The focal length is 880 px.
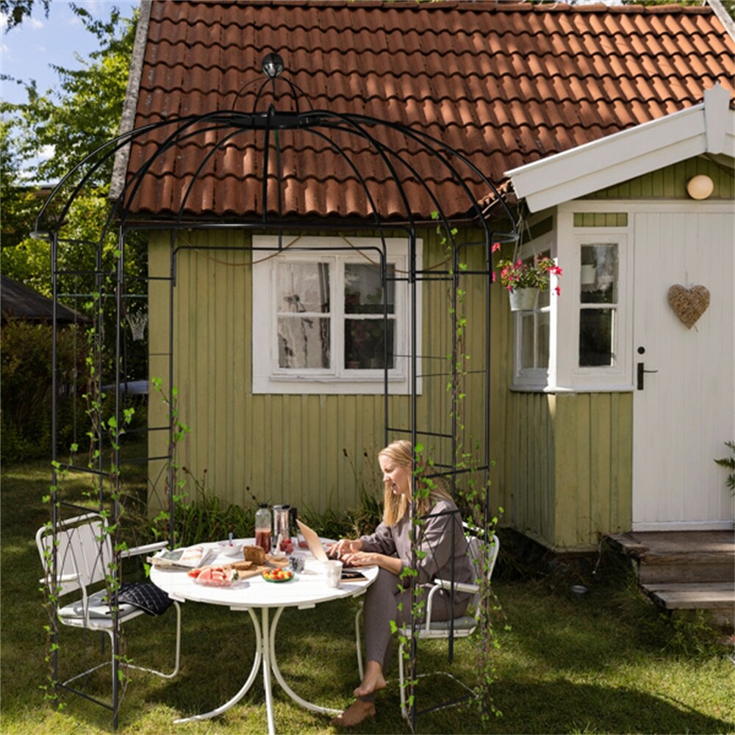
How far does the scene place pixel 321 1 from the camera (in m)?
10.5

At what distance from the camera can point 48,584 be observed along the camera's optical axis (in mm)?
5004

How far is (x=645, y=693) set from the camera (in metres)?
5.14

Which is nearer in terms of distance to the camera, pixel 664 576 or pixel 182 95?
pixel 664 576

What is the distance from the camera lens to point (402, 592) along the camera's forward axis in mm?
4785

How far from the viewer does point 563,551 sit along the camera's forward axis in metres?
7.11

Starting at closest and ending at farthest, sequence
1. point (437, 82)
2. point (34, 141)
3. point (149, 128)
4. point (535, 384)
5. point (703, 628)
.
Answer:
point (149, 128) < point (703, 628) < point (535, 384) < point (437, 82) < point (34, 141)

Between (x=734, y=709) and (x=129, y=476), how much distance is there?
403 inches

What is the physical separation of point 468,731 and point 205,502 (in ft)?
13.1

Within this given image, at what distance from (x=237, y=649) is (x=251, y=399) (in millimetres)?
2915

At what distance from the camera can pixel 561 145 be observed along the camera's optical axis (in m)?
8.48

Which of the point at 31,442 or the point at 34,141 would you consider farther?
the point at 34,141

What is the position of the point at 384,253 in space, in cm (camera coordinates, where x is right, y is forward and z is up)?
(12, 625, 81)

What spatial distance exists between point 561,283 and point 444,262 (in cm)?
108

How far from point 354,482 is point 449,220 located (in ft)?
8.52

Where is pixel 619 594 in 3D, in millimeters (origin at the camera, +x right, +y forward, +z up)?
(1897, 6609, -1704)

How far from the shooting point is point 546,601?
677cm

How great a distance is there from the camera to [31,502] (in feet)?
35.3

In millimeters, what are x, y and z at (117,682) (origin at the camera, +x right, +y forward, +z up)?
(-1359, 4789, -1715)

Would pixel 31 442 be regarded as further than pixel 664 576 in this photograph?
Yes

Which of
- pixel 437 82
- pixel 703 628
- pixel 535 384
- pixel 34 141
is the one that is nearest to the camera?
pixel 703 628

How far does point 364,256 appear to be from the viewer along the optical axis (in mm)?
8109

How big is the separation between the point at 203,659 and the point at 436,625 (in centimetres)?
173
